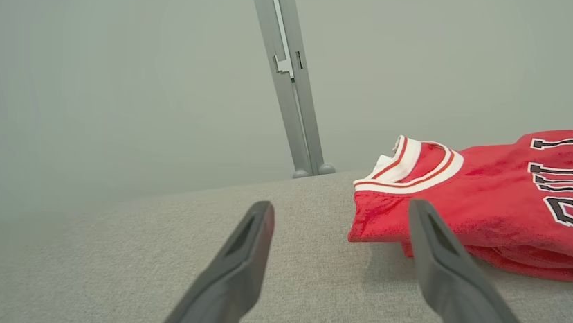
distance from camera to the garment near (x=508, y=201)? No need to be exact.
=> Around 22 cm.
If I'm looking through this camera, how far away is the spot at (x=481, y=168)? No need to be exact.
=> Somewhere near 26 cm.
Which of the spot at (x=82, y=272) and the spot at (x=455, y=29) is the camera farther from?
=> The spot at (x=455, y=29) is deeper.
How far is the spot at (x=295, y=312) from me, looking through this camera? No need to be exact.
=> I'd say 25 cm.
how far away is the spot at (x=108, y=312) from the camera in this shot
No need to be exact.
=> The depth is 30 cm.
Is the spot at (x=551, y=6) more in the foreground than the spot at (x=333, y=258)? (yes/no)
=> No.
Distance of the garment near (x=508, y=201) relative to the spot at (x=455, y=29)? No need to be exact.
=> About 38 cm, straight-line.
